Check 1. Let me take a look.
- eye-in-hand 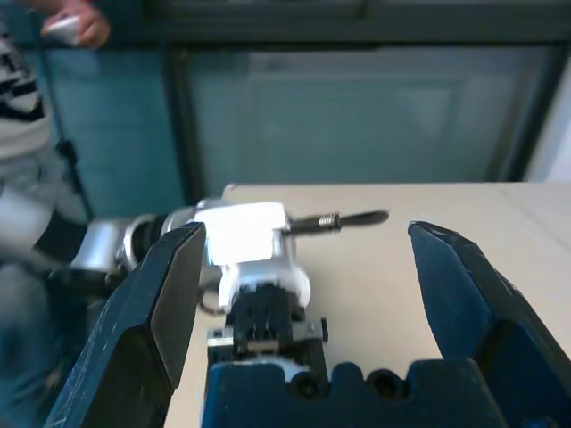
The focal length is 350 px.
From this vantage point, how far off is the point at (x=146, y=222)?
358mm

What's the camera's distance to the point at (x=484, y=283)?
85mm

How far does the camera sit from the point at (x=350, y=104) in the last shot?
1199mm

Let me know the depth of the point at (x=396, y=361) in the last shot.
376mm

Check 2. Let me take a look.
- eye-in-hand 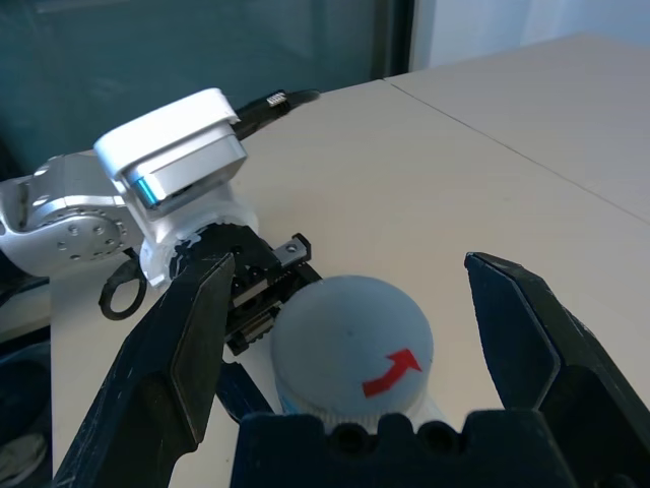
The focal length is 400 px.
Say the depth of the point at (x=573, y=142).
556mm

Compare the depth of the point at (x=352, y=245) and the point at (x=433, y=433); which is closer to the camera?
the point at (x=433, y=433)

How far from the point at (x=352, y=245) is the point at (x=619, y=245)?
263mm

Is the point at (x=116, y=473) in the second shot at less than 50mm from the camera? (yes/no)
no

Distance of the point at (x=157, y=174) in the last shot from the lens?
158mm

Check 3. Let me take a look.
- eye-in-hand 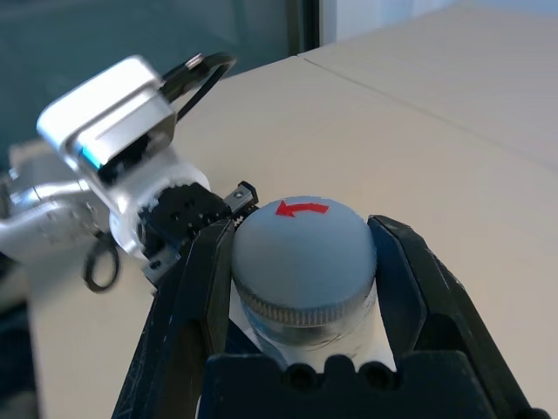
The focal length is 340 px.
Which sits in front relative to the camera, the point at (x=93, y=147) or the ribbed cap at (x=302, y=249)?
the ribbed cap at (x=302, y=249)

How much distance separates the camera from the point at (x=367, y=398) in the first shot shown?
58mm

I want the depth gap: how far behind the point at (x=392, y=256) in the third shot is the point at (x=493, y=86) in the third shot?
410mm

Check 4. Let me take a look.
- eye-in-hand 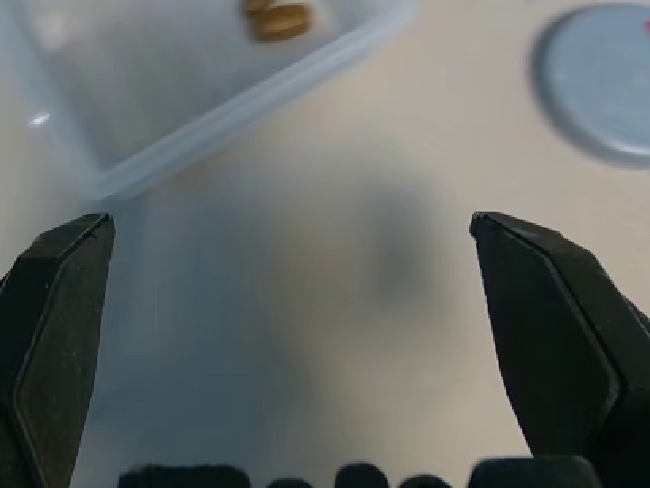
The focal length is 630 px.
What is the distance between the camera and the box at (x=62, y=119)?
173mm

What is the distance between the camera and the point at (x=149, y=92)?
177mm

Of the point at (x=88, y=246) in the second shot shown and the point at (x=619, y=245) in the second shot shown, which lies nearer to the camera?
the point at (x=88, y=246) in the second shot shown

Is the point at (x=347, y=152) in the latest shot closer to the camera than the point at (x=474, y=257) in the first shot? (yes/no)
no

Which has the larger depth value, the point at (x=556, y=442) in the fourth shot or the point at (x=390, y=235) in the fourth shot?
the point at (x=390, y=235) in the fourth shot

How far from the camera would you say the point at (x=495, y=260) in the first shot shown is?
515mm

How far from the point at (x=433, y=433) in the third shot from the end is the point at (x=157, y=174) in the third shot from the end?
138mm

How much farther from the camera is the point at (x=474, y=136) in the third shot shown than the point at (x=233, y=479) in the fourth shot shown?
368mm

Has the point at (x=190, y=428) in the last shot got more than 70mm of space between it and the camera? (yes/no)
yes

